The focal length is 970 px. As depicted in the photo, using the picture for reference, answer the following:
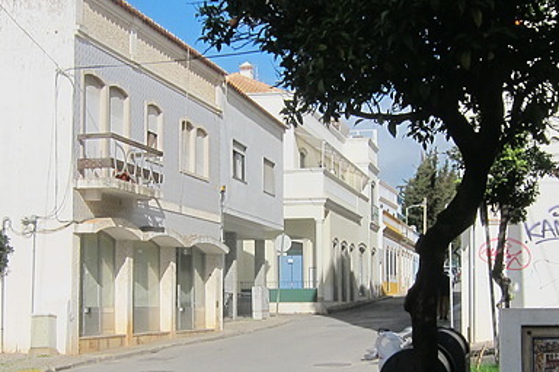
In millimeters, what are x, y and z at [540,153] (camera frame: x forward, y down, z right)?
(14218, -468, 3794)

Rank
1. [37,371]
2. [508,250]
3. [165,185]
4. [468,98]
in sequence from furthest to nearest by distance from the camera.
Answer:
[165,185] → [508,250] → [37,371] → [468,98]

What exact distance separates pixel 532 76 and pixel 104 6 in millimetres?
19799

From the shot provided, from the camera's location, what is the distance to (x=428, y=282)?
5132 millimetres

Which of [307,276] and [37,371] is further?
[307,276]

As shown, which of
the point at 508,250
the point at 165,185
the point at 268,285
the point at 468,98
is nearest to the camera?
the point at 468,98

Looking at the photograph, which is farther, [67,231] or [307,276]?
[307,276]

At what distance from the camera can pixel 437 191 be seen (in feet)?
118

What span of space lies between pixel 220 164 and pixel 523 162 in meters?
19.4

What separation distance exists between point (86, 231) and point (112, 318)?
134 inches

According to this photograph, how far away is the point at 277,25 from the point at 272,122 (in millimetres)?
33495

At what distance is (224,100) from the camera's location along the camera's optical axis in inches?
1306

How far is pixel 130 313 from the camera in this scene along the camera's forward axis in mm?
25055

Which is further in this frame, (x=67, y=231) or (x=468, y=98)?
(x=67, y=231)

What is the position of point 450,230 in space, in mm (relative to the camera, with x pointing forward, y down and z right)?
(5224, 240, 919)

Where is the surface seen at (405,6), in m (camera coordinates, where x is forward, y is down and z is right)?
(4.68, -0.85, 0.60)

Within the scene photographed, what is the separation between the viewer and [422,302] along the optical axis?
17.0ft

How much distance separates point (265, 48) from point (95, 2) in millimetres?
18519

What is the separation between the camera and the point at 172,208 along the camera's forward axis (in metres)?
28.1

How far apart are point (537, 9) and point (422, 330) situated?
6.04 ft

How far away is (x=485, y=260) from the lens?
21556 millimetres

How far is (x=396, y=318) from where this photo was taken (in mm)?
34934

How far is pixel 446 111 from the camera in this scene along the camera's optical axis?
17.6 ft
